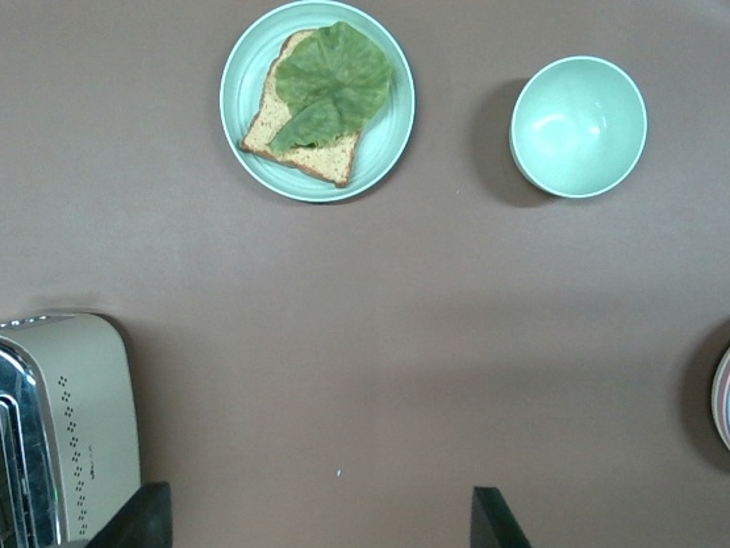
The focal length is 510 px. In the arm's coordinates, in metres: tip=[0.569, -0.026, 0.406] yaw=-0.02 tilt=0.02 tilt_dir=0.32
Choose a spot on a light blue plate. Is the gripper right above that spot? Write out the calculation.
Light blue plate: pixel (386, 135)
Where the gripper would land: (337, 349)
Error right in the picture ≈ 0.055 m
Error up in the picture ≈ 0.226 m
Picture right, in the arm's axes = (cos(yaw), sin(yaw)) = (cos(-0.02), sin(-0.02)) = (1.000, -0.020)
Picture up, in the arm's axes = (-sin(yaw), cos(yaw)) = (0.020, 1.000)
Move = error right × picture right + error up × picture up = 0.055 × (1.000, -0.020) + 0.226 × (0.020, 1.000) = (0.060, 0.225) m
Target = tip + move = (0.569, -0.026) + (0.060, 0.225) = (0.629, 0.199) m
Length of the move = √(0.060² + 0.225²) = 0.233 m
Lined up (within 0.02 m)? 0.233 ≥ 0.02, so no
